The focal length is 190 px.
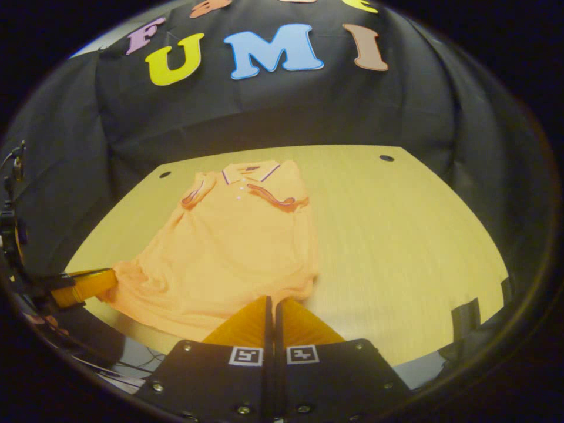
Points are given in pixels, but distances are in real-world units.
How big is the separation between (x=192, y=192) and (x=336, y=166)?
0.406m

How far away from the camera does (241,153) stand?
69.0 centimetres

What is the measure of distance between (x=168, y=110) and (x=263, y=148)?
0.477 meters

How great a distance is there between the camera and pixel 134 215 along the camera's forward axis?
424 mm

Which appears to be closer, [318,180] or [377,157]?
[318,180]

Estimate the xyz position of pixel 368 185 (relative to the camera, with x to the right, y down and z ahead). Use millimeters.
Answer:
(218, -75, 432)

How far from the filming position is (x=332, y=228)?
0.331 metres

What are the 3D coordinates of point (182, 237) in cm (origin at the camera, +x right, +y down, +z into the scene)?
(-19.8, 5.7, 33.4)

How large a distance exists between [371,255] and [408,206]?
187 millimetres

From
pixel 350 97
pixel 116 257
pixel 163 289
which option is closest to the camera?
pixel 163 289

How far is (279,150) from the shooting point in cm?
66.8

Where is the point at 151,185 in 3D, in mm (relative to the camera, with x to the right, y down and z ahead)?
(-483, -115, 573)

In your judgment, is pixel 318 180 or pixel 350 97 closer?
pixel 318 180

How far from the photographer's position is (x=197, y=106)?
59.2 centimetres

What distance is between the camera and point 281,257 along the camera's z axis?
28.9 centimetres

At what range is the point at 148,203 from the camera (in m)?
0.467

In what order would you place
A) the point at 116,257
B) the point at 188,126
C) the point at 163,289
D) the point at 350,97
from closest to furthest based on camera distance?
the point at 163,289, the point at 116,257, the point at 350,97, the point at 188,126

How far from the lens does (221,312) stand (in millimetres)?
205

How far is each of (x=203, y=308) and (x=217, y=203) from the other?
27.5cm

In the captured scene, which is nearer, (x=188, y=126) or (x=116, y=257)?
(x=116, y=257)

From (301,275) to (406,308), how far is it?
171 mm

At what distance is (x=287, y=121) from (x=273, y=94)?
0.133 metres

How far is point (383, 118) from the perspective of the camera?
0.591 meters
